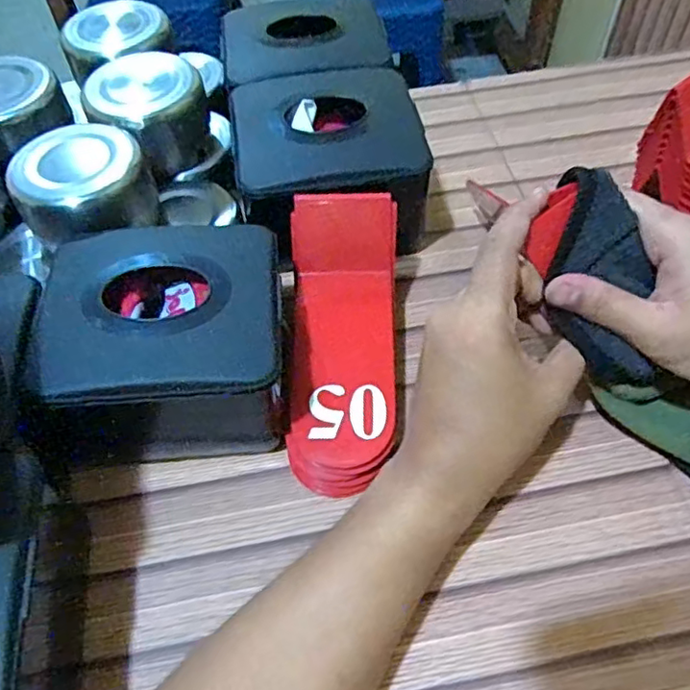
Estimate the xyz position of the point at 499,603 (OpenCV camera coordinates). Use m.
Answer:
(0.080, 0.134, 0.320)

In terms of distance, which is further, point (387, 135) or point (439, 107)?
point (439, 107)

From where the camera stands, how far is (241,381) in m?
0.317

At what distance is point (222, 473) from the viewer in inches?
14.58

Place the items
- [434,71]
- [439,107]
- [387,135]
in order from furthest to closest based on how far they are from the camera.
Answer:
1. [434,71]
2. [439,107]
3. [387,135]

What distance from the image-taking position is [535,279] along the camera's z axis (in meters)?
0.324

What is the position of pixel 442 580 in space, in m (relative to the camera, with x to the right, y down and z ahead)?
(0.051, 0.124, 0.326)

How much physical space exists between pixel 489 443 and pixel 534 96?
39.7 centimetres

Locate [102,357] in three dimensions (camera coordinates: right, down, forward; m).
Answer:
(-0.124, 0.006, 0.317)

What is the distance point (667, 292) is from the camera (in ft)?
1.013

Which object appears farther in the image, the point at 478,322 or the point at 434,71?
the point at 434,71

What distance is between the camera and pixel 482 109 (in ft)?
1.838

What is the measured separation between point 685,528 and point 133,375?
30.7cm

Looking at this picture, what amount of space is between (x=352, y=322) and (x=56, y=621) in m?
0.224

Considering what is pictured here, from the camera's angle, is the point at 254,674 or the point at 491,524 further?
the point at 491,524

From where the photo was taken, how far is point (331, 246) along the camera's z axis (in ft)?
1.297

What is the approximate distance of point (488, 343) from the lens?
0.292 meters

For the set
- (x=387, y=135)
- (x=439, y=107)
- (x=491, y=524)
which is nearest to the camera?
(x=491, y=524)

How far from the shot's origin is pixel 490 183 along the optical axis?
0.510 m

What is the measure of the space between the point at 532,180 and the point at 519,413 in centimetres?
27.1

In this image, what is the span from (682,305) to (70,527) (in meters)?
0.332

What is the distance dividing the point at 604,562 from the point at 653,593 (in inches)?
1.03

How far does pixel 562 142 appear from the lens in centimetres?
53.6
